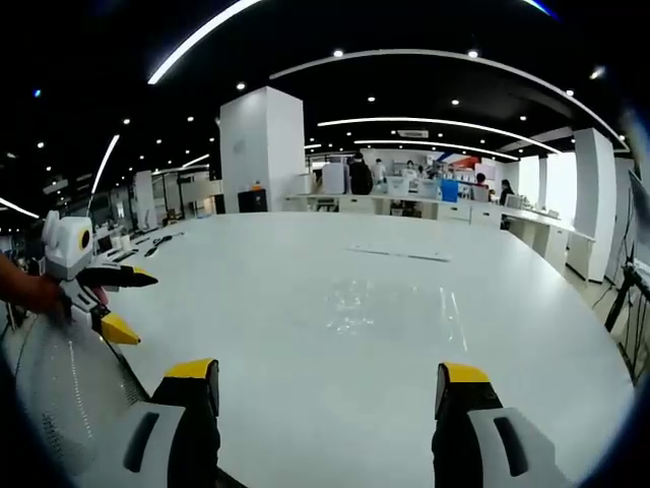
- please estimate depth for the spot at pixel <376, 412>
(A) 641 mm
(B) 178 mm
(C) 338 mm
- (B)
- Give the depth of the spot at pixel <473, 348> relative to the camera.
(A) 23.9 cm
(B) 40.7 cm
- (A)
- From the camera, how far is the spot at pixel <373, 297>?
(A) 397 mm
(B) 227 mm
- (A)
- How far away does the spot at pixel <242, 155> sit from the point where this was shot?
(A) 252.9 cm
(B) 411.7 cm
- (A)
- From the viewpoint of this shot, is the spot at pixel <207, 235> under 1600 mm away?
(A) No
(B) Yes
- (B)
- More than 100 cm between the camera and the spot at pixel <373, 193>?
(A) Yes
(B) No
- (A)
